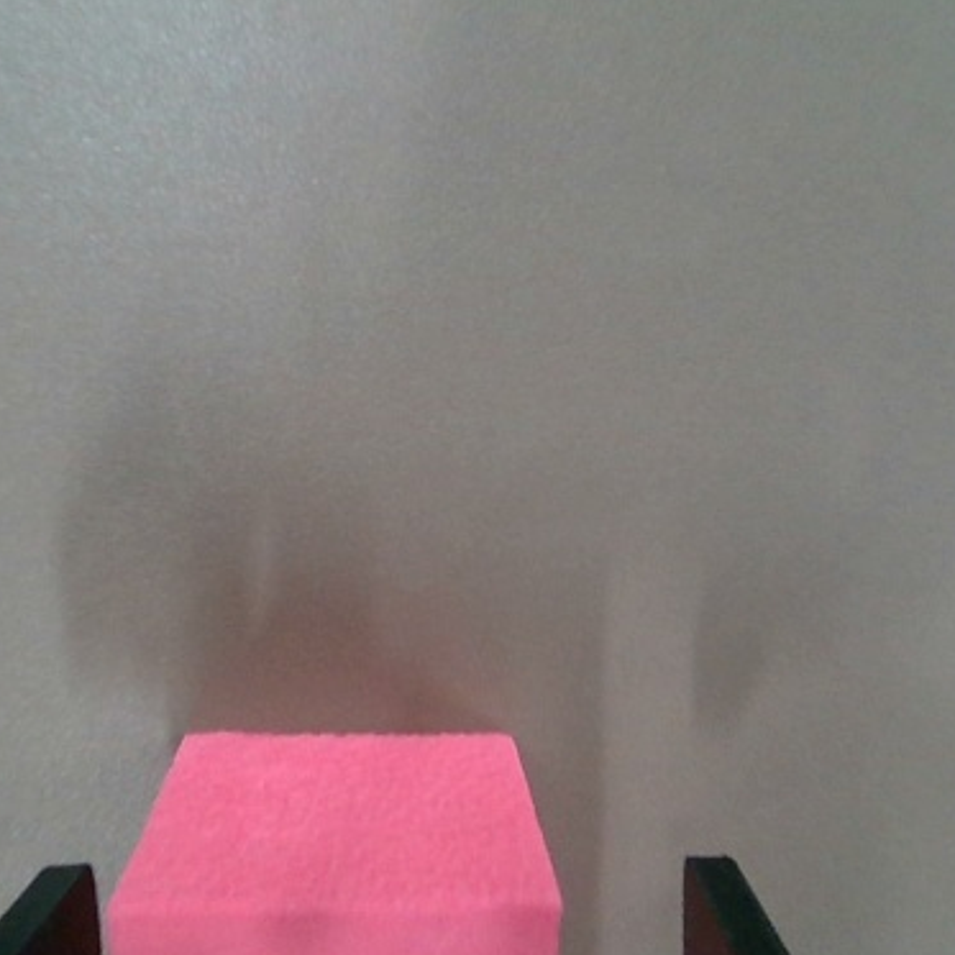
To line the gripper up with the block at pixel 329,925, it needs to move 5 mm left.
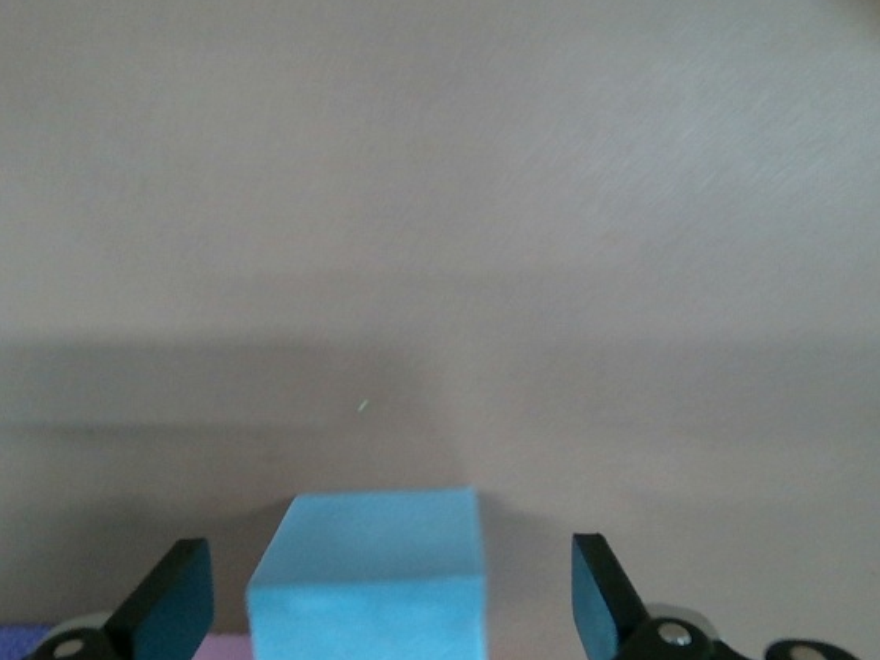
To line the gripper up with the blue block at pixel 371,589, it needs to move 3 mm left.
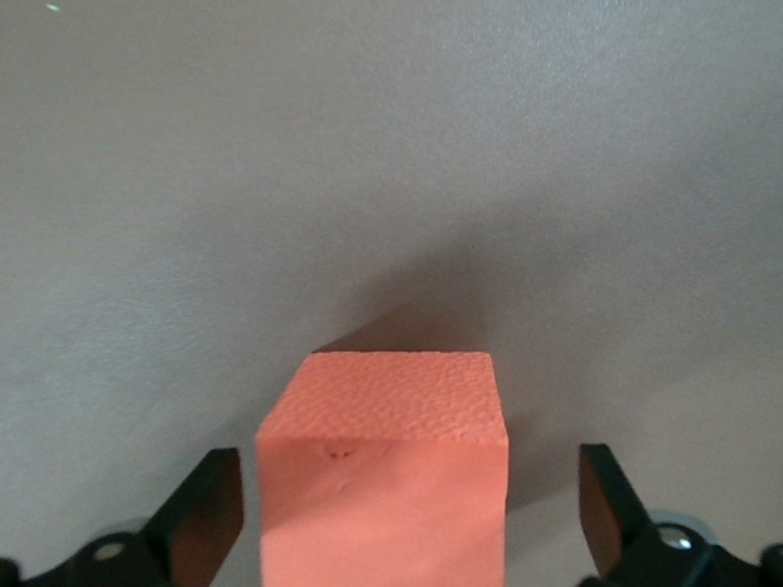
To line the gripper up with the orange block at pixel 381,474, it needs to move 5 mm left.
